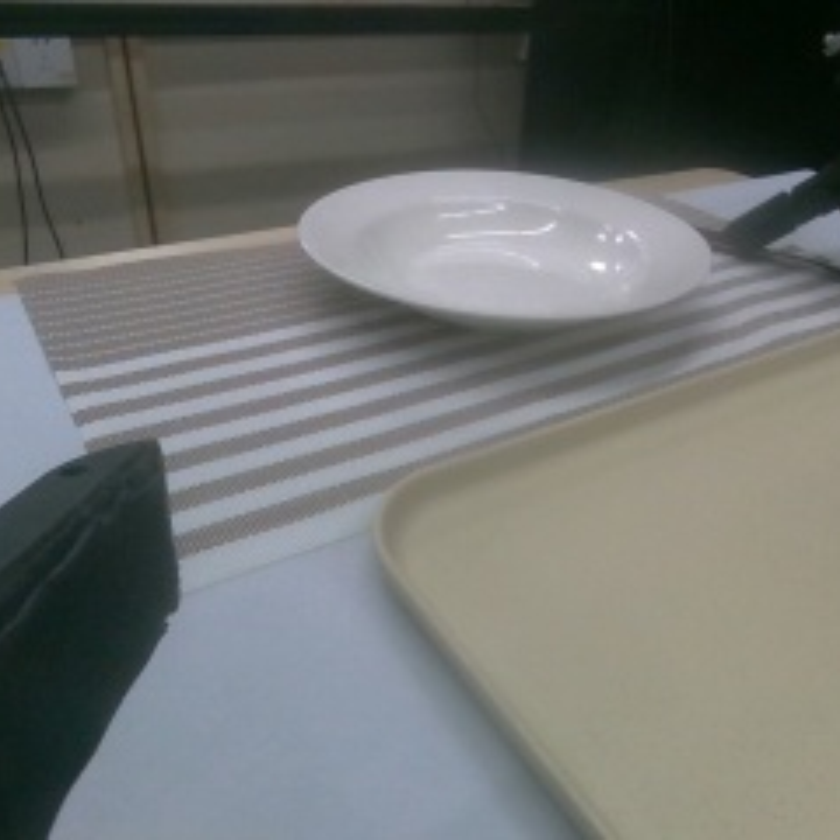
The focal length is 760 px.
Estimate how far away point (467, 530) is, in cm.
24.9
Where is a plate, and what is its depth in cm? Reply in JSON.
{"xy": [498, 250], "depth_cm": 45.2}
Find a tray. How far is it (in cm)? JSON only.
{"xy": [635, 561], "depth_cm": 24.1}
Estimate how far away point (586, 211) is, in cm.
45.8
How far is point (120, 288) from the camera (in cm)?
39.6
